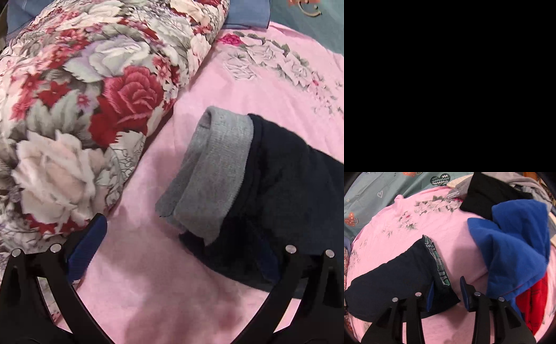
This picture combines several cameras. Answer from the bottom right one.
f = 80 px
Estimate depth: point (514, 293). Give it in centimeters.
~6.6 cm

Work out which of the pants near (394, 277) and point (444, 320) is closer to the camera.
Point (444, 320)

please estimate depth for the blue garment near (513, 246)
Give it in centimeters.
~7.4 cm

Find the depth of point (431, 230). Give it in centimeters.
~21.3 cm

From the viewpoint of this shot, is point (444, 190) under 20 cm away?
Nope

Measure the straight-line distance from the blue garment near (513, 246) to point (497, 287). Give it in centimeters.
~5.3 cm

